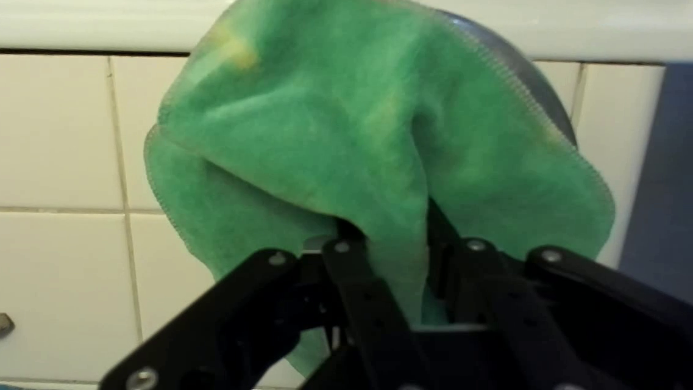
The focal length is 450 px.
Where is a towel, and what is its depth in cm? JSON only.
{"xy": [309, 104], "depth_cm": 14.1}
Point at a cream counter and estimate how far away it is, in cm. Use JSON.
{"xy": [35, 140], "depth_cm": 22.9}
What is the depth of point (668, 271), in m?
0.238
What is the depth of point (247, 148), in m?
0.137
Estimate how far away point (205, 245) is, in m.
0.162
